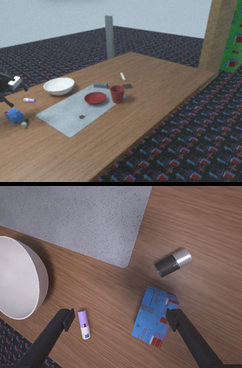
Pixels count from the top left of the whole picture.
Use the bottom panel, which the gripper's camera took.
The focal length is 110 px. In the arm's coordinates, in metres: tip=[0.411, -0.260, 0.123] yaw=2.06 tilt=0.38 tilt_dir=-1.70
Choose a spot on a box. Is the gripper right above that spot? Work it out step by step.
Box: pixel (154, 316)
Spot straight below the gripper: (138, 285)
Gap right in the picture ≈ 0.031 m
Gap up in the picture ≈ -0.038 m
Picture right, in the arm's axes = (cos(yaw), sin(yaw)) = (cos(2.06), sin(2.06)) = (-0.470, 0.883)
Picture up, in the arm's axes = (-sin(yaw), cos(yaw)) = (-0.883, -0.470)
Move = gap right × picture right + gap up × picture up = 0.031 × (-0.470, 0.883) + (-0.038) × (-0.883, -0.470) = (0.019, 0.045) m
Goal = tip + move = (0.411, -0.260) + (0.019, 0.045) = (0.430, -0.215) m
Distance to move = √(0.019² + 0.045²) = 0.049 m
Lined up (within 0.02 m)? 0.049 ≥ 0.02, so no
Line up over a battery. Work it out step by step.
Battery: pixel (173, 262)
Spot straight below the gripper: (138, 285)
Gap right in the picture ≈ 0.055 m
Gap up in the picture ≈ 0.046 m
Picture right, in the arm's axes = (cos(yaw), sin(yaw)) = (cos(2.06), sin(2.06)) = (-0.470, 0.883)
Picture up, in the arm's axes = (-sin(yaw), cos(yaw)) = (-0.883, -0.470)
Move = gap right × picture right + gap up × picture up = 0.055 × (-0.470, 0.883) + 0.046 × (-0.883, -0.470) = (-0.066, 0.027) m
Goal = tip + move = (0.411, -0.260) + (-0.066, 0.027) = (0.345, -0.233) m
Distance to move = √((-0.066)² + 0.027²) = 0.071 m
Lined up already (within 0.02 m)? 0.071 ≥ 0.02, so no
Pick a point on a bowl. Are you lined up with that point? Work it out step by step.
Bowl: pixel (20, 279)
Spot straight below the gripper: (138, 285)
Gap right in the picture ≈ -0.320 m
Gap up in the picture ≈ -0.004 m
Picture right, in the arm's axes = (cos(yaw), sin(yaw)) = (cos(2.06), sin(2.06)) = (-0.470, 0.883)
Picture up, in the arm's axes = (-sin(yaw), cos(yaw)) = (-0.883, -0.470)
Move = gap right × picture right + gap up × picture up = -0.320 × (-0.470, 0.883) + (-0.004) × (-0.883, -0.470) = (0.154, -0.281) m
Goal = tip + move = (0.411, -0.260) + (0.154, -0.281) = (0.565, -0.541) m
Distance to move = √(0.154² + (-0.281)²) = 0.320 m
Lined up (within 0.02 m)? 0.320 ≥ 0.02, so no
